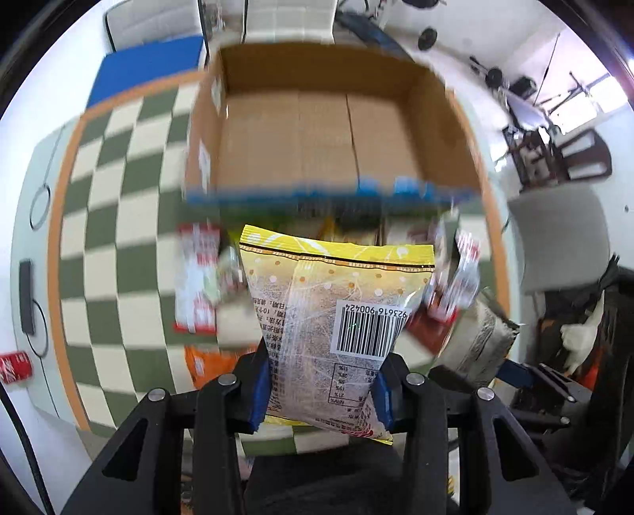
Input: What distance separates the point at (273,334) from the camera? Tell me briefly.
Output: Roughly 92 millimetres from the viewpoint.
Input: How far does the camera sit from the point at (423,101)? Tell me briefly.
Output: 300 millimetres, roughly.
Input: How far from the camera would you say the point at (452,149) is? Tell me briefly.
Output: 278 millimetres from the camera.
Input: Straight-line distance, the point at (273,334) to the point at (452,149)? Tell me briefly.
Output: It comes to 340 millimetres.
